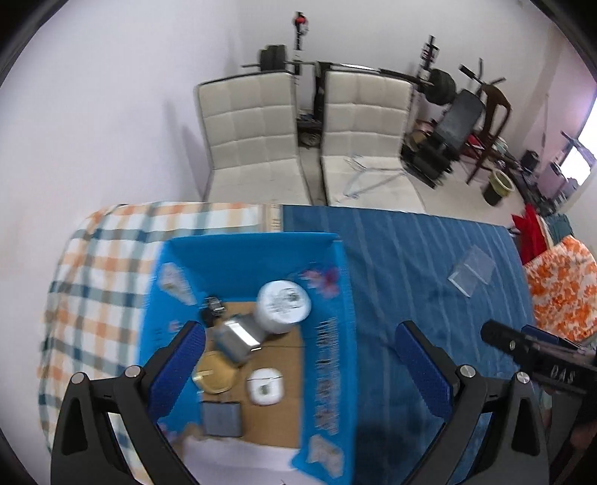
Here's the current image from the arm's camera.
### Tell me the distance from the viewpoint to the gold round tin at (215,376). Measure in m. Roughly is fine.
0.27 metres

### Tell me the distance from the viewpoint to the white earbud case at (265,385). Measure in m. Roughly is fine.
0.27 metres

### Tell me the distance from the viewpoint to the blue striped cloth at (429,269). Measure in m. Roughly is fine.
0.39 metres

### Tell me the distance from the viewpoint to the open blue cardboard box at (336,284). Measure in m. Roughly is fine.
0.28 metres

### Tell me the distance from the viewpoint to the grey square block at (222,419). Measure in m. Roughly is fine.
0.23 metres

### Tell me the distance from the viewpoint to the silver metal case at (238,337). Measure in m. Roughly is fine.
0.27 metres

